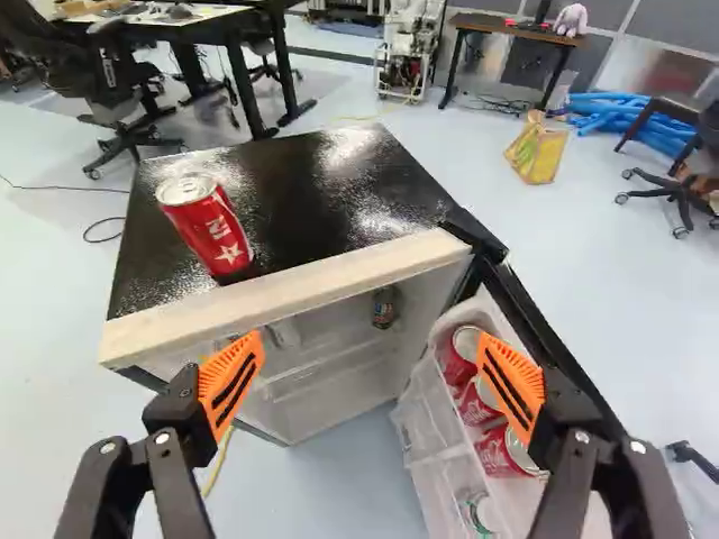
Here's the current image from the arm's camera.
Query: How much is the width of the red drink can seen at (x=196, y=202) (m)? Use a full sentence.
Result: The true width of the red drink can seen at (x=196, y=202) is 0.057m.
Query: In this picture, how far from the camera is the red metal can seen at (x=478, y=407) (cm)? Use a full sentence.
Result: Seen from the camera, the red metal can seen at (x=478, y=407) lies at a depth of 32.9cm.
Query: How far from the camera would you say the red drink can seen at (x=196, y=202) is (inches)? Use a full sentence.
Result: The red drink can seen at (x=196, y=202) has a depth from the camera of 9.6in.
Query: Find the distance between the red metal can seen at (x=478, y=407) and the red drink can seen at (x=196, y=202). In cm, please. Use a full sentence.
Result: As the crow flies, the red metal can seen at (x=478, y=407) to the red drink can seen at (x=196, y=202) is 37.9cm.
